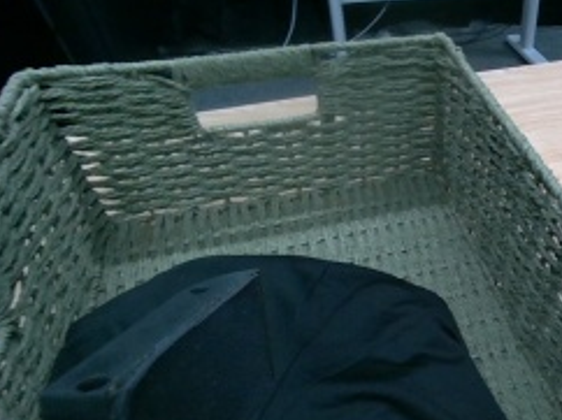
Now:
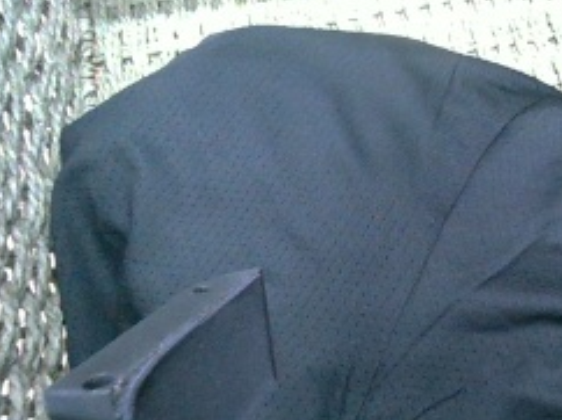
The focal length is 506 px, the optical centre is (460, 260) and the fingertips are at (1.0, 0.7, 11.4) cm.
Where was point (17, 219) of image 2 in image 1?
[30, 372]
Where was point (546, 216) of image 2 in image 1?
[373, 343]
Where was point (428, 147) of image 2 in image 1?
[300, 310]
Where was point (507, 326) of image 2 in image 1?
[338, 404]
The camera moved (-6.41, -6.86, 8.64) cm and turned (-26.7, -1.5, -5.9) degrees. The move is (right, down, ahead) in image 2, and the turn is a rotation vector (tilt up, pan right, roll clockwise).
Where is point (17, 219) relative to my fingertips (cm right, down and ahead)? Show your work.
In image 1: (30, 372)
Lens distortion: small
With the camera's turn undone = (30, 372) rotated by (26.7, 1.5, 5.9) degrees = (44, 87)
Shift in y = 87 - 219 = -132 px
Pixels from centre = 87 - 260 = -173 px
Depth = (focal length * move down - pixels from centre * move ahead) / shift = (506 * (-6.86) - (-173) * 8.64) / (-132) = (-3471.16 - (-1494.72)) / (-132) = -1976.44 / (-132) = 15.0 cm
Right of the camera: about -13.3 cm
Down from the camera: about -1.2 cm
Offset = (right, down, depth) - fingertips = (-13.3, -1.2, 15.0) - (1.0, 0.7, 11.4) = (-14.3, -1.9, 3.6) cm
Between the fingers? no
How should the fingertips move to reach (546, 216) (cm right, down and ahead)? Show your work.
In image 1: (373, 343)
Lens distortion: small
With the camera's turn undone = (373, 343) rotated by (26.7, 1.5, 5.9) degrees = (388, 93)
Shift in x = 388 - 546 = -158 px
Pixels from centre = 388 - 460 = -72 px
Depth = (focal length * move right - pixels from centre * move ahead) / shift = (506 * (-6.41) - (-72) * 8.64) / (-158) = (-3243.46 - (-622.08)) / (-158) = -2621.38 / (-158) = 16.6 cm
Right of the camera = (x - centre x) * depth / focal length = (546 - 460) * 16.6 / 506 = 2.8 cm
Down from the camera = (y - centre y) * depth / focal length = (216 - 260) * 16.6 / 506 = -1.4 cm
Offset = (right, down, depth) - fingertips = (2.8, -1.4, 16.6) - (1.0, 0.7, 11.4) = (1.8, -2.1, 5.2) cm
Between the fingers? no
